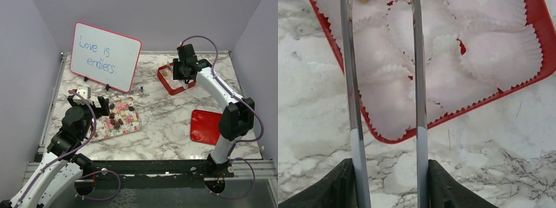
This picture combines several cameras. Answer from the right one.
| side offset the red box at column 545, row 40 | right: 14.0 cm |
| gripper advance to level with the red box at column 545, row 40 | 14.4 cm |
